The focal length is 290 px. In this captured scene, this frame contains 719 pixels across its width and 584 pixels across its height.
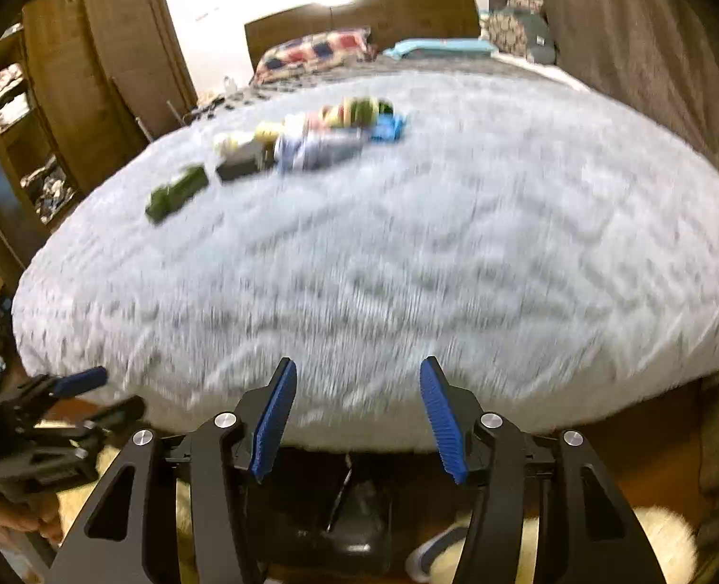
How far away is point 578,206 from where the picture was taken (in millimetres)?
142

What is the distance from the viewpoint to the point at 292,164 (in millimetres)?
209

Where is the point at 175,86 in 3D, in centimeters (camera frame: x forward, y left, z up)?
(139.7, 131.3, 148.3)

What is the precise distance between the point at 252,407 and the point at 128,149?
183.6 centimetres

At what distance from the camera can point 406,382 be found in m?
0.145

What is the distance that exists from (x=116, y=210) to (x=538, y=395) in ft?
1.744

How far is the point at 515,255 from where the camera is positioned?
13.5 centimetres

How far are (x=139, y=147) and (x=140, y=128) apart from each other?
0.117 metres

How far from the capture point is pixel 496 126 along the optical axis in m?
0.230

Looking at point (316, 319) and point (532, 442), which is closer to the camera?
point (532, 442)

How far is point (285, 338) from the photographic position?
0.497ft

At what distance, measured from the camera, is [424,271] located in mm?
142

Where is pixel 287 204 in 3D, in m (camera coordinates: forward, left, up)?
(0.183, 0.047, 0.058)

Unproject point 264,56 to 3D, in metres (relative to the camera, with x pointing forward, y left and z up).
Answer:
(1.210, 0.542, 1.360)

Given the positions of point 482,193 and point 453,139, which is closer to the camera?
point 482,193

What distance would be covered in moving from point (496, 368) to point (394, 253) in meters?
0.079

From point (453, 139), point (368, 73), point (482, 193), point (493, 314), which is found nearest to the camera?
point (493, 314)

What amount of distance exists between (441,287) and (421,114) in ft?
0.803

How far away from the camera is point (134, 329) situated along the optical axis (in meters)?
0.172

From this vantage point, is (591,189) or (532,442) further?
(591,189)

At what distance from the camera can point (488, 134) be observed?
0.215 meters

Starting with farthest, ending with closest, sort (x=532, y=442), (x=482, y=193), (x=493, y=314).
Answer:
(x=482, y=193), (x=493, y=314), (x=532, y=442)

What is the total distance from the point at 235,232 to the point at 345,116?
143mm
